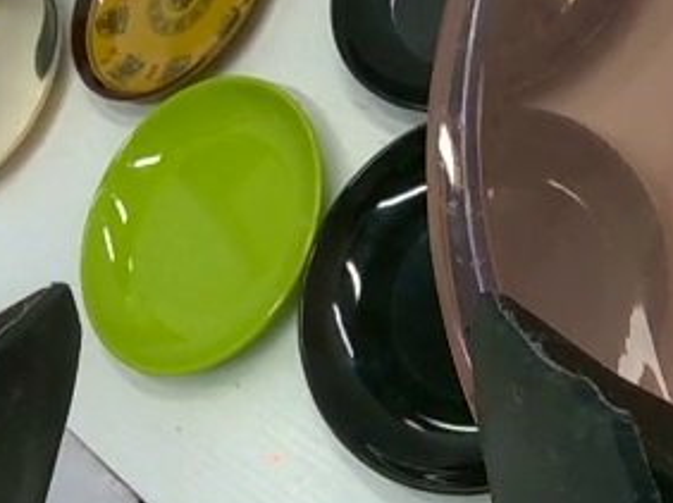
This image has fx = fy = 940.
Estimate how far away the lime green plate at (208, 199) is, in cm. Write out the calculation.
Actual size ~ 15.1 cm
Edge pixels: (148, 372), (255, 79)
Size in pixels = sqrt((255 - 148)**2 + (372 - 79)**2) = 312 px
Depth = focal length * actual size / size in pixels = 940 * 15.1 / 312 = 45.5 cm
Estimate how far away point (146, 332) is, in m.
0.455
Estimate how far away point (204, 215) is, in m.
0.465
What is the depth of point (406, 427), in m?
0.352
